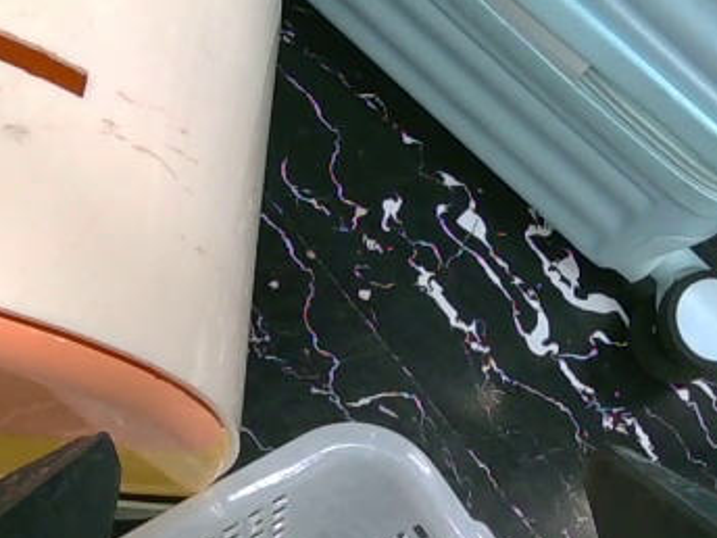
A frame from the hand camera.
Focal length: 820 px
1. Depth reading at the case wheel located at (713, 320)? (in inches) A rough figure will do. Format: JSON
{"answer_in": 17}
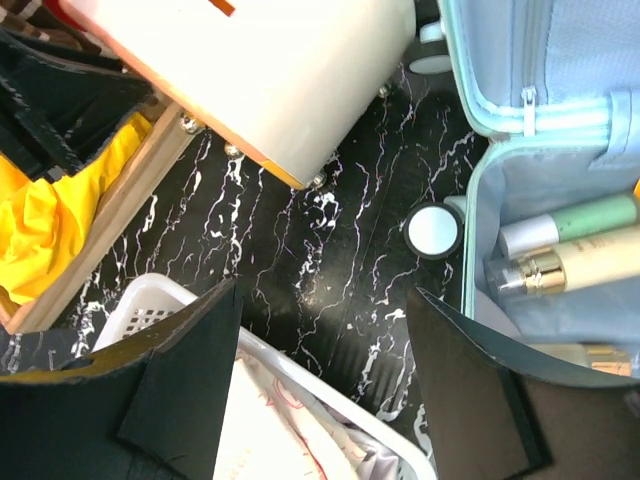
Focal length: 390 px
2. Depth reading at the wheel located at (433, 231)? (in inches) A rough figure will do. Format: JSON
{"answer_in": 15}
